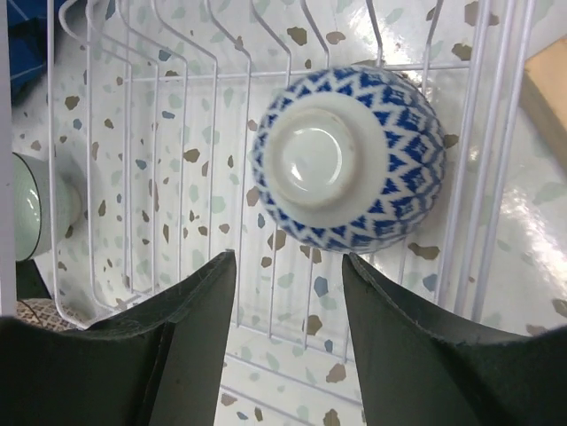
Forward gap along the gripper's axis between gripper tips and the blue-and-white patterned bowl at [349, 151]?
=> 36 millimetres
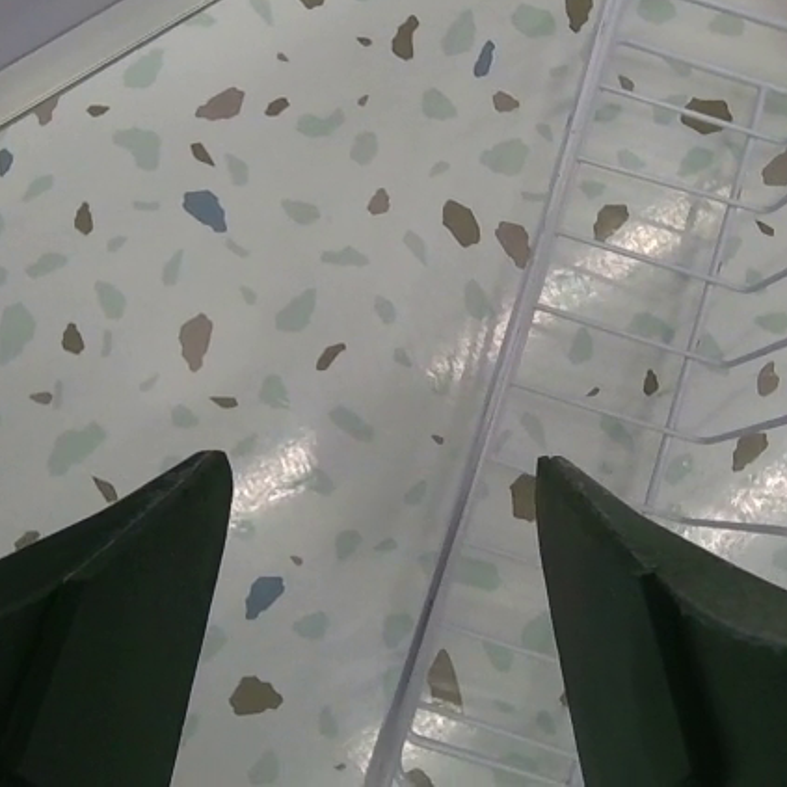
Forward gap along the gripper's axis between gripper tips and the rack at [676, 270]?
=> 138 millimetres
